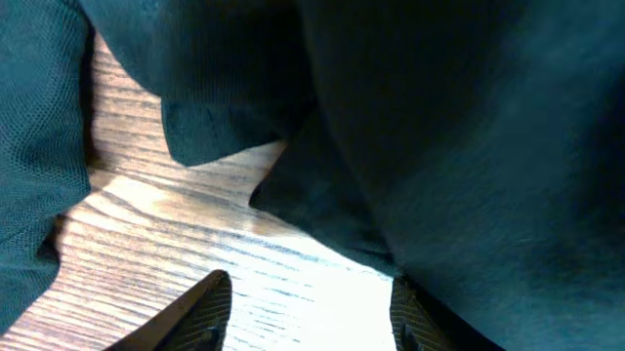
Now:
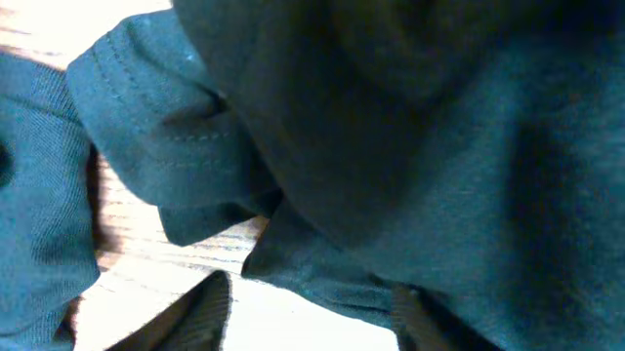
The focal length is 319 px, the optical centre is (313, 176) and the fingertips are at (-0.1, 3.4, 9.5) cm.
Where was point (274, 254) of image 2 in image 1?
[289, 184]
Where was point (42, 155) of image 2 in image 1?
[28, 40]
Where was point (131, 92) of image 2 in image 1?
out of view
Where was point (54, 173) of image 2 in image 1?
[41, 63]
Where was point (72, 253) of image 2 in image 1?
[60, 161]
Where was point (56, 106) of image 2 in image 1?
out of view
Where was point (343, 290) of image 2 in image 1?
[358, 232]
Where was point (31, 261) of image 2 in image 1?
[12, 163]
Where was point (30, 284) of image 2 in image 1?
[12, 189]
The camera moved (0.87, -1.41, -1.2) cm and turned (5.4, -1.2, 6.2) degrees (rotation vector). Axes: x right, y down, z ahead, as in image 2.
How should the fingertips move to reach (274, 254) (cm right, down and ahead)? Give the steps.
Match in image 1: (289, 184)
Lens distortion: small
Without the rotation = (289, 184) rotated by (-5.4, 1.2, -6.2) degrees = (298, 216)
Disparity in y = 216 - 254 = -38 px
Pixels from centre = 216 - 176 = 40 px
Depth = (focal length · move down - pixels from centre · move ahead) / disparity = (319 · (-1.41) - 40 · (-1.2)) / (-38) = (-449.79 - (-48)) / (-38) = -401.79 / (-38) = 10.6 cm
Right of the camera = (x - centre x) · depth / focal length = (274 - 313) · 10.6 / 319 = -1.3 cm
Down from the camera = (y - centre y) · depth / focal length = (254 - 176) · 10.6 / 319 = 2.6 cm
From the fingertips = (right, down, depth) - fingertips = (-1.3, 2.6, 10.6) - (-0.1, 3.4, 9.5) = (-1.2, -0.8, 1.1) cm
If I closed now, would that point be between the fingertips? maybe
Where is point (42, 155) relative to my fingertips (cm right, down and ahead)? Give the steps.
Match in image 1: (28, 40)
Lens distortion: small
Without the rotation = (28, 40) rotated by (-5.4, 1.2, -6.2) degrees = (37, 106)
Disparity in y = 106 - 155 = -49 px
Pixels from centre = 106 - 176 = -70 px
Depth = (focal length · move down - pixels from centre · move ahead) / disparity = (319 · (-1.41) - (-70) · (-1.2)) / (-49) = (-449.79 - 84) / (-49) = -533.79 / (-49) = 10.9 cm
Right of the camera = (x - centre x) · depth / focal length = (42 - 313) · 10.9 / 319 = -9.3 cm
Down from the camera = (y - centre y) · depth / focal length = (155 - 176) · 10.9 / 319 = -0.7 cm
From the fingertips = (right, down, depth) - fingertips = (-9.3, -0.7, 10.9) - (-0.1, 3.4, 9.5) = (-9.2, -4.1, 1.4) cm
If I closed now, would that point be between the fingertips? no
